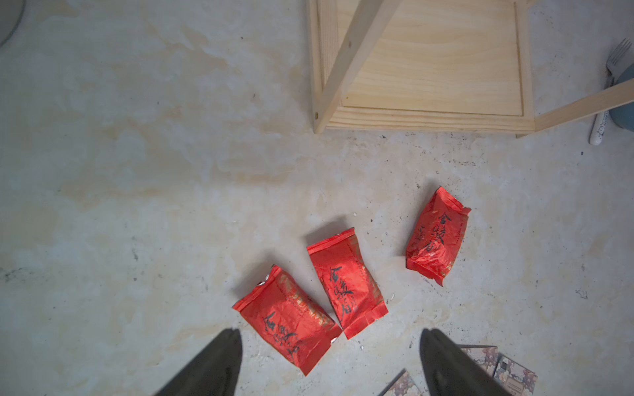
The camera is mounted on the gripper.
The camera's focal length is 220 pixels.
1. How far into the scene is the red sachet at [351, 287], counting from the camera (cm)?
23.0 cm
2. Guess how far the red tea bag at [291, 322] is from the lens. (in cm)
20.9 cm
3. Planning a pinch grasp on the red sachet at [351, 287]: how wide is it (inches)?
1.9 in
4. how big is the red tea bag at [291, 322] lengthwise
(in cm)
9.1 cm
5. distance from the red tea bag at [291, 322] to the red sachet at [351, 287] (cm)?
6.7 cm
